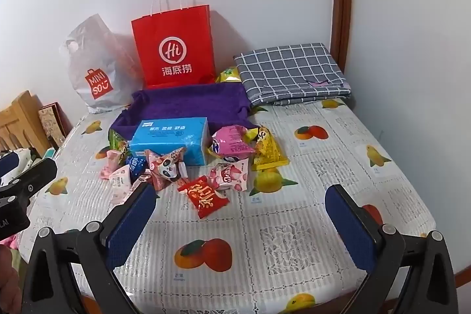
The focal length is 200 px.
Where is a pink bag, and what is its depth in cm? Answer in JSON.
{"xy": [231, 145], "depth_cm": 35.2}
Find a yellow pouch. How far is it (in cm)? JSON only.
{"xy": [267, 151], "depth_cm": 36.2}
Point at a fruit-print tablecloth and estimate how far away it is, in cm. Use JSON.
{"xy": [269, 232], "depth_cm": 26.7}
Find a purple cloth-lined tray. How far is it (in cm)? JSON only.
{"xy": [187, 101], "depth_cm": 58.5}
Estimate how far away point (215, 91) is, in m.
0.60
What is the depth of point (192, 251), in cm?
24.3
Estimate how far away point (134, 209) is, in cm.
7.8
